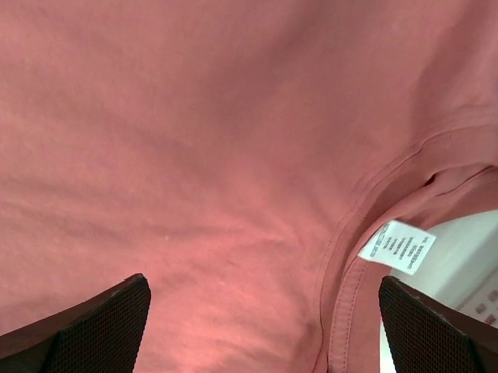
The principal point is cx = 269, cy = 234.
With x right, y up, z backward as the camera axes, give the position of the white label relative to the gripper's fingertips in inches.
(3.0, 0.5, -2.8)
